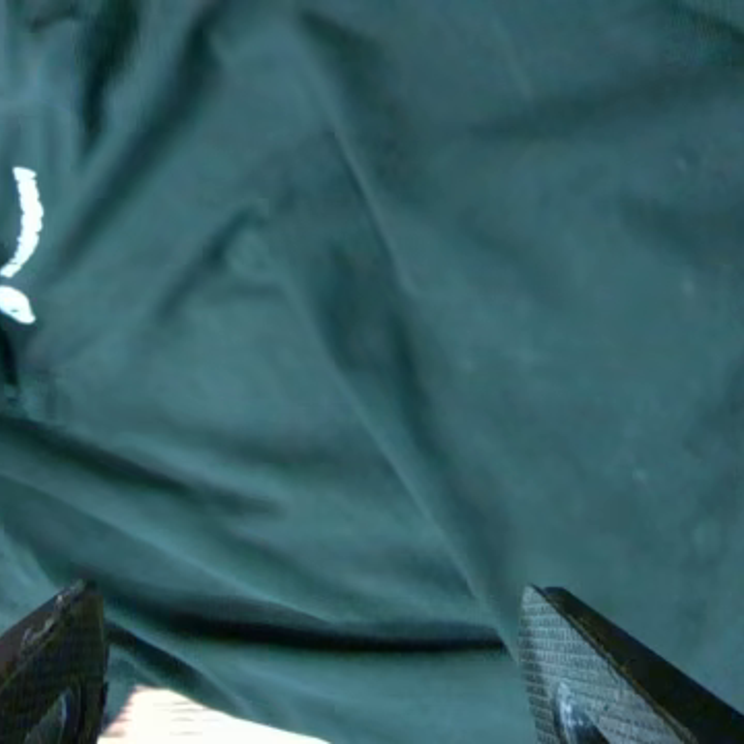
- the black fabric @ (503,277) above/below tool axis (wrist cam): Up 0.7cm.
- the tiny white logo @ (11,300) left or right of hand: Left.
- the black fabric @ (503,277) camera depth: 22.1cm.
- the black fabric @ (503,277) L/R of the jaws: Right.
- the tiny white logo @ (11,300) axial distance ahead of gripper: 29.8cm.
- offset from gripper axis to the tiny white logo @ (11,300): Left 18.7cm / down 5.4cm.
